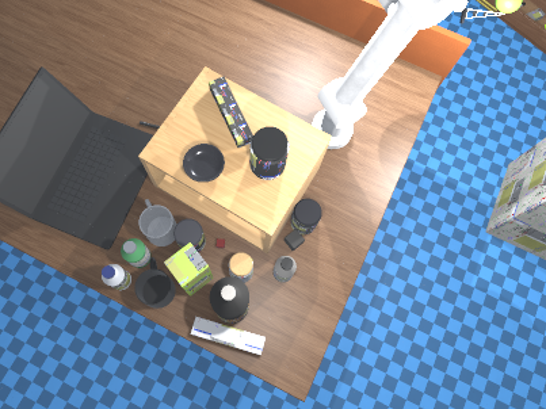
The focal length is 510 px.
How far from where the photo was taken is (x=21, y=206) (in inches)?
52.53

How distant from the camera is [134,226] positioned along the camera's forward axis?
139.7 centimetres

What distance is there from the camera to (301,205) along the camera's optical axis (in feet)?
4.346

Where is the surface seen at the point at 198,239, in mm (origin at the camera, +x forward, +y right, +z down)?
(1285, -189, 86)

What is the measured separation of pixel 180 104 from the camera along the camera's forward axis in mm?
1257

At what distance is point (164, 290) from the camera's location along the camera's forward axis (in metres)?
1.350

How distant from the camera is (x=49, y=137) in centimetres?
135.9

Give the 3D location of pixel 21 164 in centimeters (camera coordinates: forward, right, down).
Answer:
(130.2, -65.6, -10.5)

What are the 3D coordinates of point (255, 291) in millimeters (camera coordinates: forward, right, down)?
(1367, -48, 230)

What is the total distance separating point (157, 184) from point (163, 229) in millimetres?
125

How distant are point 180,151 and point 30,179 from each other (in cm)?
44.3

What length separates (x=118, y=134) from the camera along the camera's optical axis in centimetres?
145.6

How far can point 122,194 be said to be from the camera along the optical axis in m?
1.408

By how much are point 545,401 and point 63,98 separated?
6.498ft

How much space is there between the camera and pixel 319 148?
1245 mm
